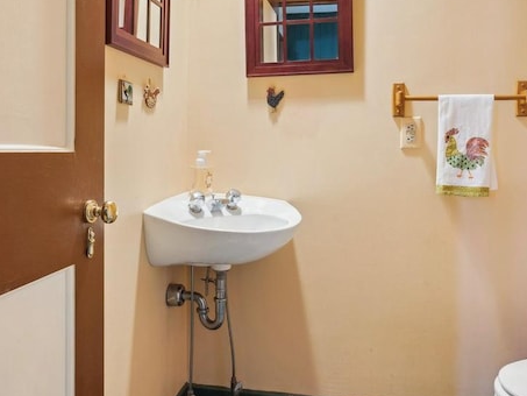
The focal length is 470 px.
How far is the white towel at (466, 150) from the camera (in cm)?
173.7
